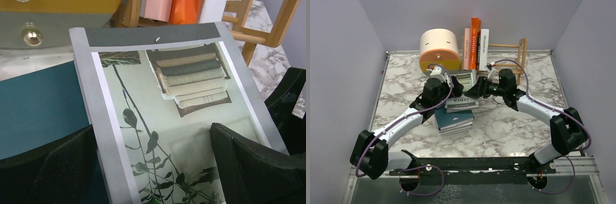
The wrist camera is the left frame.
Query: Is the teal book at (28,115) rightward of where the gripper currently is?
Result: no
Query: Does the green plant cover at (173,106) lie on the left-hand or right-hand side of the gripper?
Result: I'd say right.
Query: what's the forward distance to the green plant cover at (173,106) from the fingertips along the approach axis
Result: It's 15 mm.
